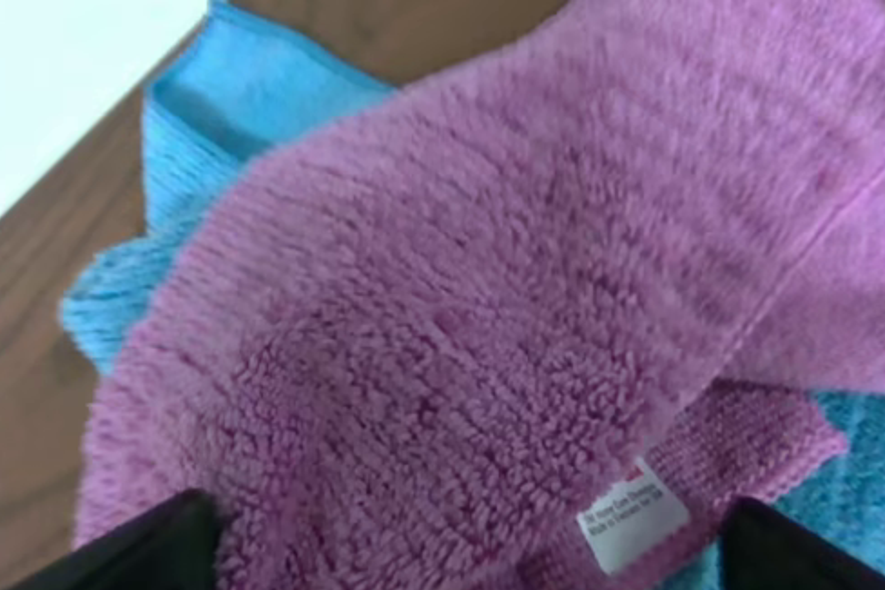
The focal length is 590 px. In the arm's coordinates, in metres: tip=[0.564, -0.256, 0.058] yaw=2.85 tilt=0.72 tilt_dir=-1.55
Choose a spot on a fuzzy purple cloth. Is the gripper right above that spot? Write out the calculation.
Fuzzy purple cloth: pixel (499, 289)
Spot straight below the gripper: (463, 540)
Error right in the picture ≈ 0.008 m
Error up in the picture ≈ 0.039 m
Picture right, in the arm's axes = (cos(yaw), sin(yaw)) = (cos(2.85), sin(2.85)) = (-0.958, 0.287)
Picture up, in the arm's axes = (-sin(yaw), cos(yaw)) = (-0.287, -0.958)
Move = error right · picture right + error up · picture up = 0.008 · (-0.958, 0.287) + 0.039 · (-0.287, -0.958) = (-0.019, -0.035) m
New position = tip + move = (0.564, -0.256) + (-0.019, -0.035) = (0.545, -0.291) m
Distance to move = √((-0.019)² + (-0.035)²) = 0.040 m
Lined up (within 0.02 m)? 0.040 ≥ 0.02, so no
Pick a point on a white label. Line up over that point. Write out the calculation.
White label: pixel (637, 514)
Spot straight below the gripper: (463, 540)
Error right in the picture ≈ 0.028 m
Error up in the picture ≈ 0.004 m
Picture right, in the arm's axes = (cos(yaw), sin(yaw)) = (cos(2.85), sin(2.85)) = (-0.958, 0.287)
Picture up, in the arm's axes = (-sin(yaw), cos(yaw)) = (-0.287, -0.958)
Move = error right · picture right + error up · picture up = 0.028 · (-0.958, 0.287) + 0.004 · (-0.287, -0.958) = (-0.028, 0.004) m
New position = tip + move = (0.564, -0.256) + (-0.028, 0.004) = (0.536, -0.252) m
Distance to move = √((-0.028)² + 0.004²) = 0.028 m
Lined up to begin with (within 0.02 m)? 0.028 ≥ 0.02, so no
